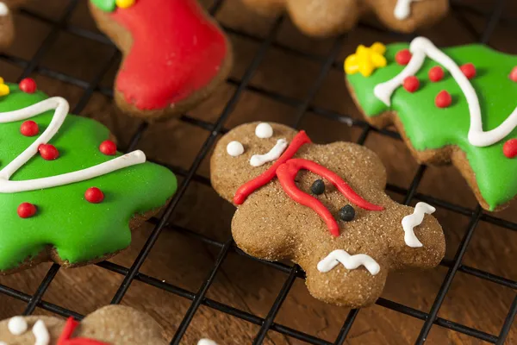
Q: How long is the white icing garland at (348,261) at its longest point in millimetres?
A: 17
Q: The yellow icing star at (366,59) length in millimetres?
A: 14
Q: Estimate how far the white icing garland at (348,261) lies from the yellow icing star at (366,59) in the physical scene. Report lengths in millimetres.
A: 73
